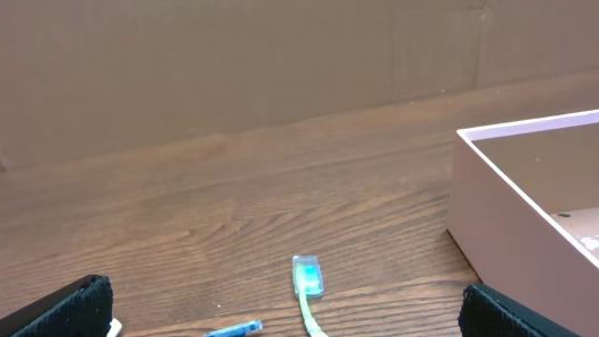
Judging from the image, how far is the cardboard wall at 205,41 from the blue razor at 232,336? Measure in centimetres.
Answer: 42.2
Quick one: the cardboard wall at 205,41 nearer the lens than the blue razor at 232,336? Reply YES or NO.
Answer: NO
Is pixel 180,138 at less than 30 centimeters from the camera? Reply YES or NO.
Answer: NO
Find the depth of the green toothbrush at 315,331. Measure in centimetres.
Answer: 26.4
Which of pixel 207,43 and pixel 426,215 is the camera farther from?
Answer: pixel 207,43
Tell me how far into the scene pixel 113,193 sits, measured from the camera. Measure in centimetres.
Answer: 48.4
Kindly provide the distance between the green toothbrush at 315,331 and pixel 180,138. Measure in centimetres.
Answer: 43.4
